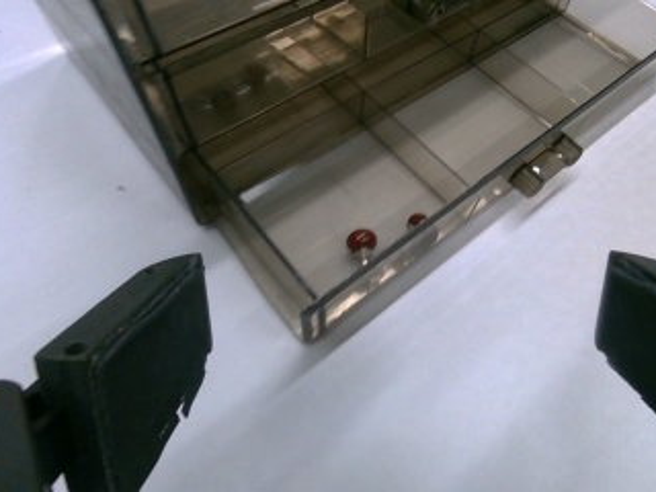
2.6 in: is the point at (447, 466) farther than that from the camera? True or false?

true

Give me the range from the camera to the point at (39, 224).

It's about 18 cm away.

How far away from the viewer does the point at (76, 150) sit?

About 20 cm.

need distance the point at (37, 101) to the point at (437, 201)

About 19 cm, straight-line.

